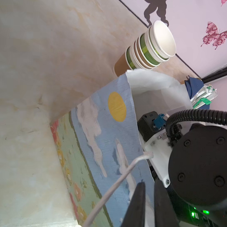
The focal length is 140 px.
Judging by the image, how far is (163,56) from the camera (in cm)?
32.0

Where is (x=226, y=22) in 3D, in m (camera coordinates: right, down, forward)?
(0.527, -0.407, 0.543)

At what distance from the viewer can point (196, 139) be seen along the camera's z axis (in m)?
0.11

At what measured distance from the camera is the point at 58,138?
1.045 feet

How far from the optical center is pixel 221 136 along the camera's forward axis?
0.09 metres

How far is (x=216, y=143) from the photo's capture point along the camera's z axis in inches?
3.58

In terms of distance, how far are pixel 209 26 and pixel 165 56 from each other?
1.666 feet

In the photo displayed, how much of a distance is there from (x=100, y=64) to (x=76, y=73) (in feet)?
0.27

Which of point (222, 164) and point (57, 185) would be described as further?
point (57, 185)

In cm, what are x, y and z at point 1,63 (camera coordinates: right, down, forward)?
(-21.1, -9.1, 33.6)

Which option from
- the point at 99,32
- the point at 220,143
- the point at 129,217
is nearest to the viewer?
the point at 129,217

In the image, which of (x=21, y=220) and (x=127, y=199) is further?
(x=21, y=220)

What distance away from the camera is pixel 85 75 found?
1.376 ft

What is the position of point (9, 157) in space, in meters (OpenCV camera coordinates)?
(-0.182, 0.075, 0.314)

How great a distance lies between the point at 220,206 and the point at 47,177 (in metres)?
0.33

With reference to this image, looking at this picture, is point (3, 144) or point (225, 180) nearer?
point (225, 180)

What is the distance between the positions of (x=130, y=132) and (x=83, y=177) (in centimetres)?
15.7

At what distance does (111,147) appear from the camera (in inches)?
6.67

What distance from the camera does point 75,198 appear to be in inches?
12.26

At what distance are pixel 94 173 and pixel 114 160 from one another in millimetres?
64

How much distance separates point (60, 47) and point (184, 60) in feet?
2.36

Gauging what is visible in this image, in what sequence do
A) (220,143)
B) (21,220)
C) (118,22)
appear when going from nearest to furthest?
(220,143) → (21,220) → (118,22)

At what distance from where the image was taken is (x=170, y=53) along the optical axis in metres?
0.32
